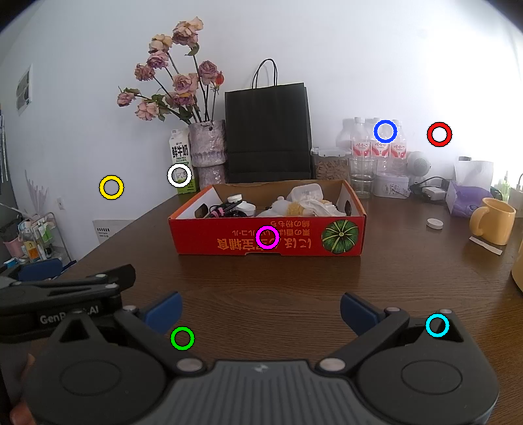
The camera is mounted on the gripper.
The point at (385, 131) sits 25.5 inches from the camera.
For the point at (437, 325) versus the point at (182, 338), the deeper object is the point at (182, 338).
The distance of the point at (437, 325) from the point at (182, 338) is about 10.2 inches.
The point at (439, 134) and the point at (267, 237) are 28.3 inches apart.
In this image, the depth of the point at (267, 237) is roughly 15.1 inches.
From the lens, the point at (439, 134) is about 23.8 inches away.
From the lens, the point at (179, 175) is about 32.1 inches away.
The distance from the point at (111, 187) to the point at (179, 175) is 21.0 inches.
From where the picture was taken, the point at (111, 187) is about 41.6 inches away.
